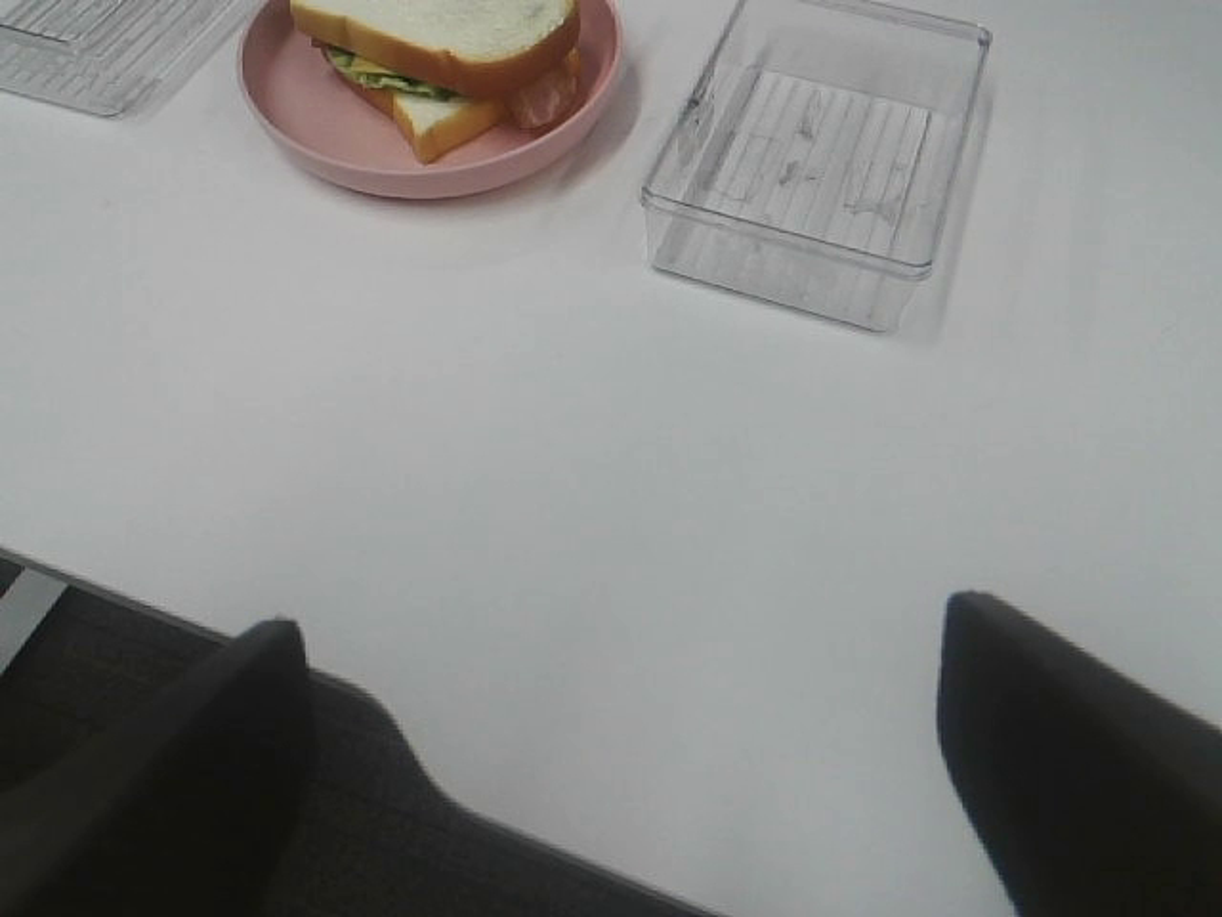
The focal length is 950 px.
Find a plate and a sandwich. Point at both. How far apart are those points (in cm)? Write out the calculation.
Plate: pixel (329, 132), depth ≈ 51.1 cm
Sandwich: pixel (455, 67), depth ≈ 47.3 cm
Offset across the image ≈ 7.6 cm
Depth offset = 51.1 - 47.3 = 3.8 cm
Total distance = √(offset across the image² + depth offset²) = √(7.6² + 3.8²) = 8.5 cm
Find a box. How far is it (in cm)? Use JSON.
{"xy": [799, 182], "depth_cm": 50.2}
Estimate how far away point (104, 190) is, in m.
0.493
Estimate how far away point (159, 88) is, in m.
0.539
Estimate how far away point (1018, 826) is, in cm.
10.2
